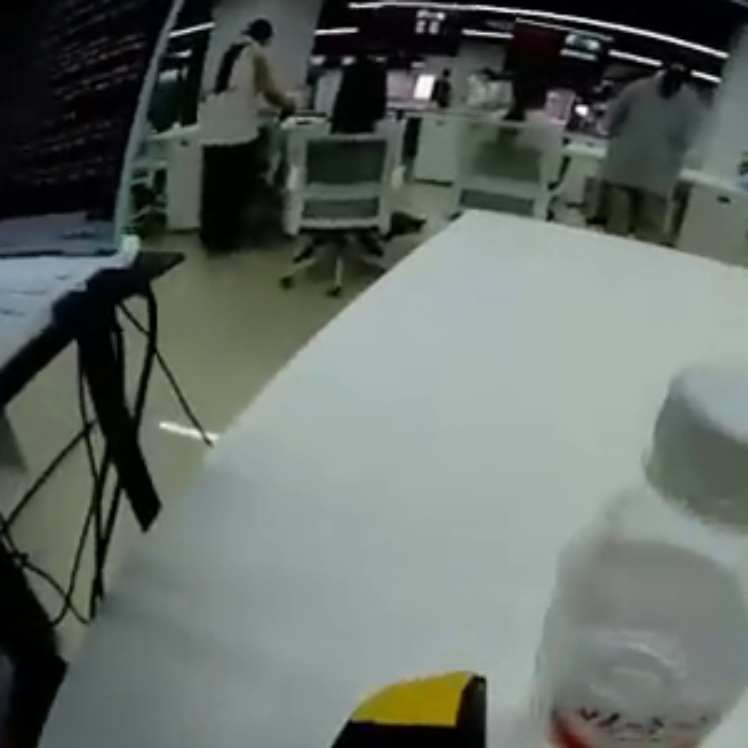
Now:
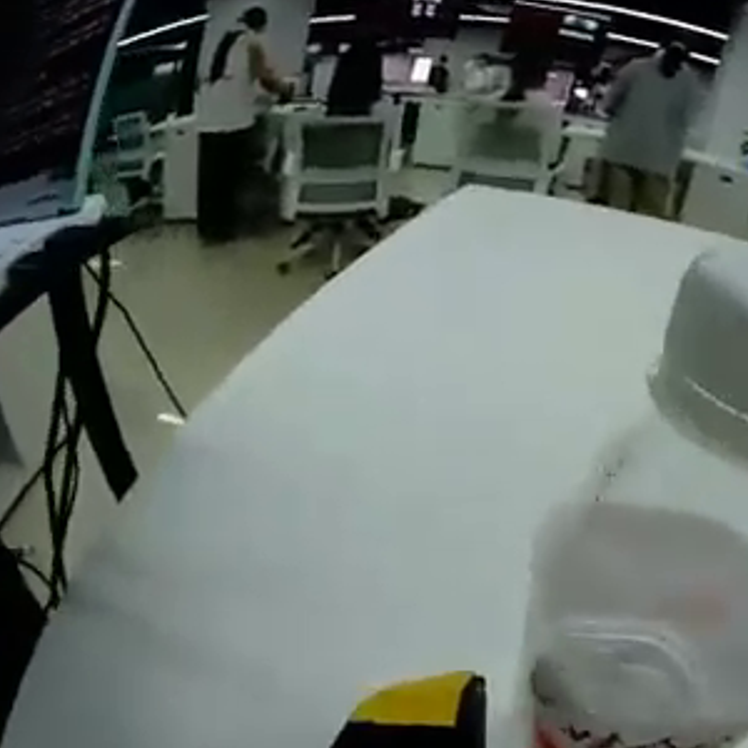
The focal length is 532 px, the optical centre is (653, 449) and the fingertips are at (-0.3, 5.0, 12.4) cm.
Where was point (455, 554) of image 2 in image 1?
[468, 567]
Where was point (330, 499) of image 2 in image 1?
[353, 520]
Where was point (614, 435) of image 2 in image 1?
[615, 493]
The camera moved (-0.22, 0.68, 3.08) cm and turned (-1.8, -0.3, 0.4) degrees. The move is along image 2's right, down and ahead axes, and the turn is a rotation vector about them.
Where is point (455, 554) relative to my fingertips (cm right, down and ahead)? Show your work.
In image 1: (468, 567)
Lens distortion: small
Without the rotation = (468, 567) rotated by (1.8, 0.3, -0.4) degrees = (473, 551)
Shift in x = 473 - 455 = 18 px
Pixels from centre = 473 - 653 = -180 px
Depth = (focal length * move right - pixels from centre * move ahead) / shift = (532 * (-0.22) - (-180) * 3.08) / 18 = (-117.04 - (-554.4)) / 18 = 437.36 / 18 = 24.3 cm
Right of the camera ≈ -9.7 cm
Down from the camera ≈ 5.1 cm
From the fingertips = (right, down, depth) - fingertips = (-9.7, 5.1, 24.3) - (-0.3, 5.0, 12.4) = (-9.4, 0.1, 11.9) cm
Between the fingers? no
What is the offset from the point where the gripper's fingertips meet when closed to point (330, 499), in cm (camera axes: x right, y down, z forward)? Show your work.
In image 1: (353, 520)
Lens distortion: too large to triangulate
Depth ≈ 24.2 cm
Right of the camera ≈ -17.0 cm
Down from the camera ≈ 2.6 cm
From the fingertips = (right, down, depth) - fingertips = (-17.0, 2.6, 24.2) - (-0.3, 5.0, 12.4) = (-16.7, -2.4, 11.8) cm
Between the fingers? no
